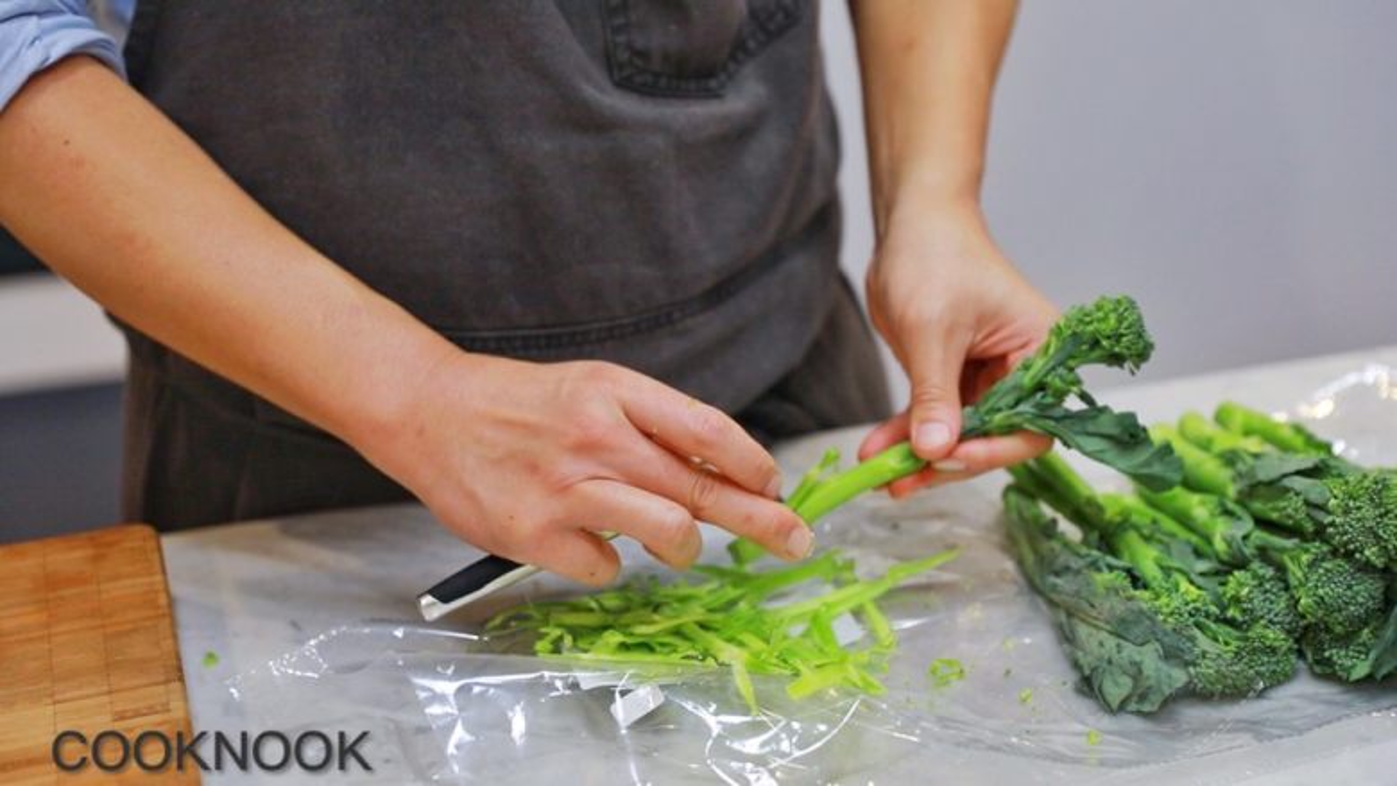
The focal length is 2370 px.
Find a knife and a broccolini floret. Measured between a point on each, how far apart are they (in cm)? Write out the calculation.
Knife: at (475, 584), depth ≈ 87.9 cm
Broccolini floret: at (1030, 414), depth ≈ 92.2 cm
Difference in the image plane ≈ 22.1 cm
Depth difference = 92.2 - 87.9 = 4.3 cm
Straight-line distance = √(difference in the image plane² + depth difference²) = √(22.1² + 4.3²) = 22.5 cm
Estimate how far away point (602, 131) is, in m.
0.932
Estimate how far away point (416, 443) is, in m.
0.855
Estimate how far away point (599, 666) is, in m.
0.879
